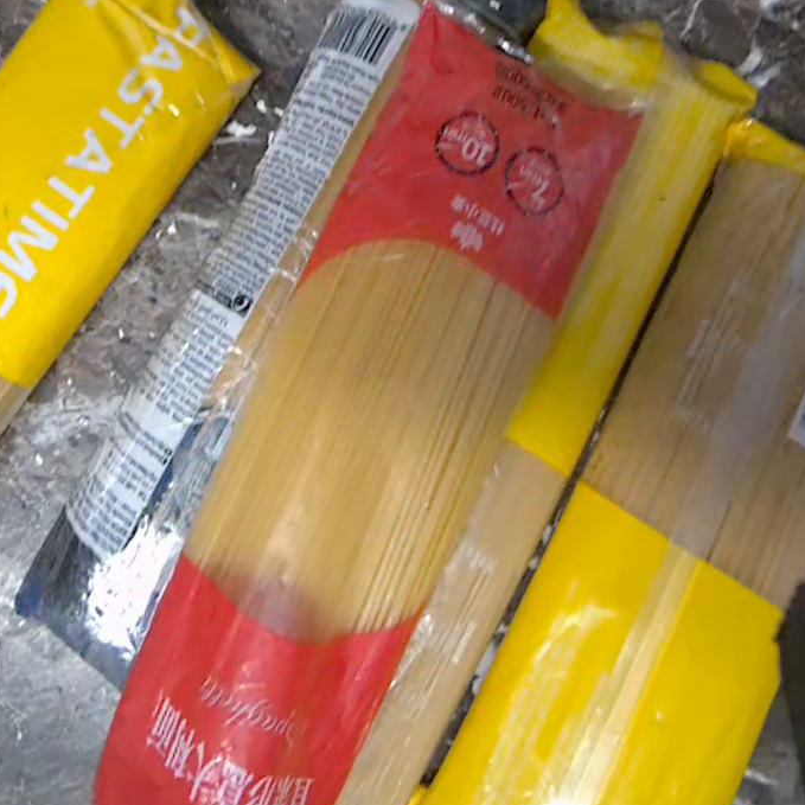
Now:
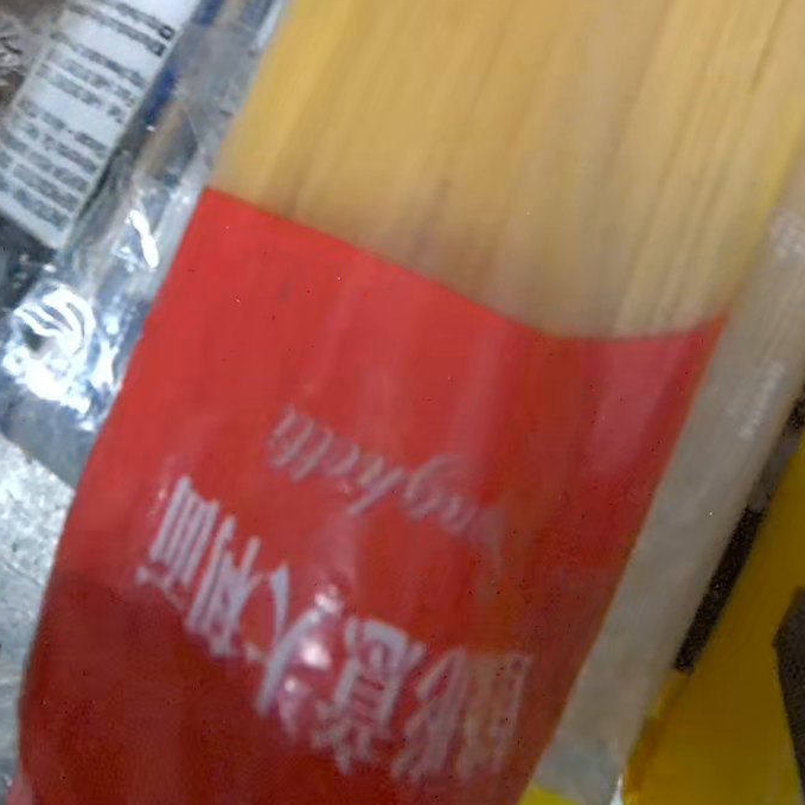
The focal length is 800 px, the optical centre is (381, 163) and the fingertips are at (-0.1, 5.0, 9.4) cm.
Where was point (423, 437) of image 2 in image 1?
[259, 689]
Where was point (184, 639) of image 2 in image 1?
[163, 770]
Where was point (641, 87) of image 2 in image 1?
[371, 518]
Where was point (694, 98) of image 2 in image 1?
[396, 521]
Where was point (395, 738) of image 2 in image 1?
out of view
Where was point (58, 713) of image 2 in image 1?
[109, 799]
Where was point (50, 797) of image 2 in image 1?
out of view
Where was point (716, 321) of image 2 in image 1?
[410, 620]
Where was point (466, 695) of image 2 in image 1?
[272, 795]
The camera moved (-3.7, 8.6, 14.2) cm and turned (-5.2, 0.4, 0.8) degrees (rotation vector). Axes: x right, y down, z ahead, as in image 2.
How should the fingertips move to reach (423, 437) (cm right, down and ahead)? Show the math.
Same point in image 1: (259, 689)
Lens distortion: small
With the camera's turn undone = (259, 689) rotated by (5.2, -0.4, -0.8) degrees = (266, 593)
Parallax in x = 266 - 423 = -157 px
Pixels from centre = 266 - 381 = -115 px
Depth = (focal length · move right - pixels from centre · move ahead) / parallax = (800 · (-3.7) - (-115) · 14.2) / (-157) = (-2960 - (-1633)) / (-157) = -1327 / (-157) = 8.5 cm
Right of the camera ≈ 0.4 cm
Down from the camera ≈ 2.7 cm
Offset = (right, down, depth) - fingertips = (0.4, 2.7, 8.5) - (-0.1, 5.0, 9.4) = (0.5, -2.3, -0.9) cm
Would the fingertips close on that exact spot? no
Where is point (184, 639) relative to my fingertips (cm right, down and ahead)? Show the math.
Same point in image 1: (163, 770)
Lens distortion: small, but non-square pixels can throw off triangulation
Estimated depth ≈ 8.4 cm
Right of the camera ≈ -2.1 cm
Down from the camera ≈ 4.7 cm
Offset = (right, down, depth) - fingertips = (-2.1, 4.7, 8.4) - (-0.1, 5.0, 9.4) = (-2.0, -0.3, -1.0) cm
Would the fingertips close on that exact spot? yes
